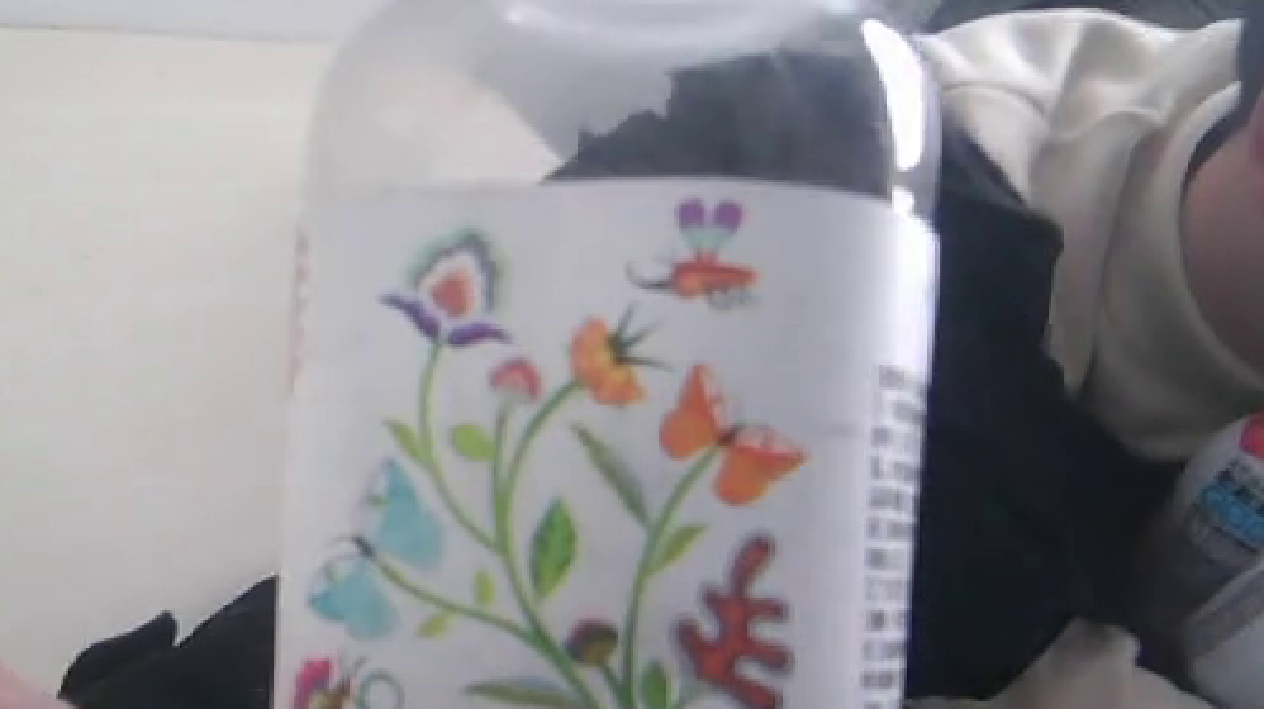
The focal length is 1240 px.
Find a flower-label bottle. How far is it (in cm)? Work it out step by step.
Position in the image: (619, 257)
Edge pixels: (285, 553), (907, 590)
Span in the image = √((907 − 285)² + (590 − 553)²) = 623 px
Real span ≈ 5.0 cm
Depth = focal length × real span ÷ span in the image = 1240 × 5.0 ÷ 623 = 10.0 cm
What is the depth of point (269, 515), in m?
0.439
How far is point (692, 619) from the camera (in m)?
0.091
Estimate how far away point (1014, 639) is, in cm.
49.3
